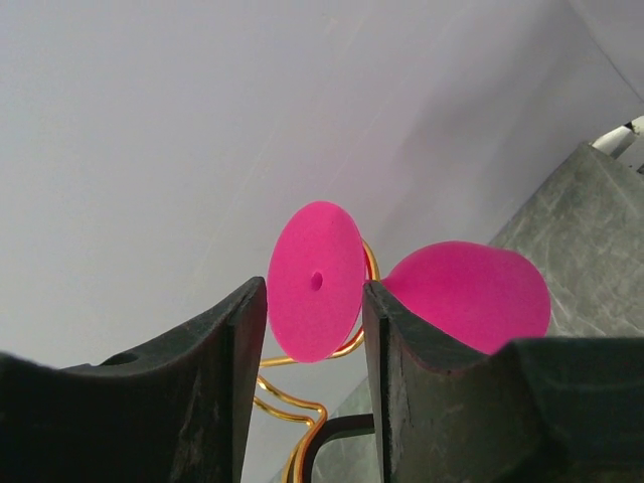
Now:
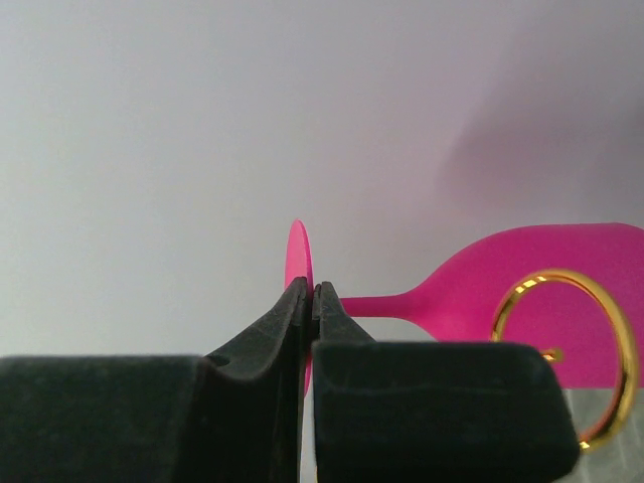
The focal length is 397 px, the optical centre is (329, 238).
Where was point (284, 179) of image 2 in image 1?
[114, 196]
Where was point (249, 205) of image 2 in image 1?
[78, 226]
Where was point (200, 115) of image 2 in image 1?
[13, 137]
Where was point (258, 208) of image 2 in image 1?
[89, 228]
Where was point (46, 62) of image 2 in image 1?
out of view
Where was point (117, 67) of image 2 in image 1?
out of view
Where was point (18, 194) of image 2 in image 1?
out of view
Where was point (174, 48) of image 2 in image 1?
out of view
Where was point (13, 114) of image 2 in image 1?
out of view
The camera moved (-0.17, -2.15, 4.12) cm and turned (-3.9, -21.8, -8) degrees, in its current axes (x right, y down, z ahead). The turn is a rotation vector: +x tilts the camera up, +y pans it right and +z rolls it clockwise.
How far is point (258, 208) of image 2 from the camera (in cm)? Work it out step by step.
In image 1: (89, 228)
Lens distortion: small
Without the rotation = (89, 228) rotated by (3.9, 21.8, 8) degrees = (267, 184)
Shift in y = 184 - 208 = -24 px
Pixels from centre = 184 - 238 = -54 px
Depth = (focal length * move down - pixels from centre * move ahead) / shift = (397 * (-2.15) - (-54) * 4.12) / (-24) = (-853.55 - (-222.48)) / (-24) = -631.07 / (-24) = 26.3 cm
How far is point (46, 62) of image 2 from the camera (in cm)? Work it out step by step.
In image 1: out of view, so can't triangulate
Depth by eye ~ 18.7 cm
